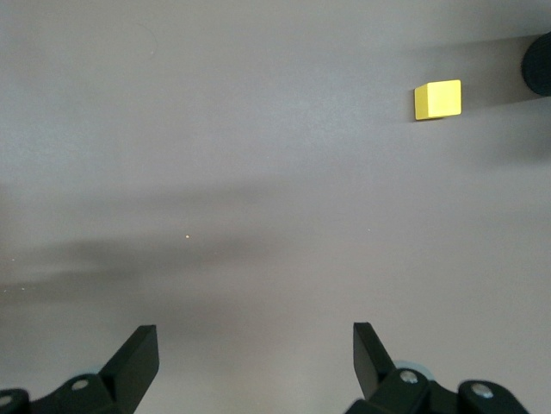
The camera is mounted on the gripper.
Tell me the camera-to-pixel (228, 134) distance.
54.6 cm

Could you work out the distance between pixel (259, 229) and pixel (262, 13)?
34.5 cm

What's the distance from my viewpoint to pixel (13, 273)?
58.8 cm

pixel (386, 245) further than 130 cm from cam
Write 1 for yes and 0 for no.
0

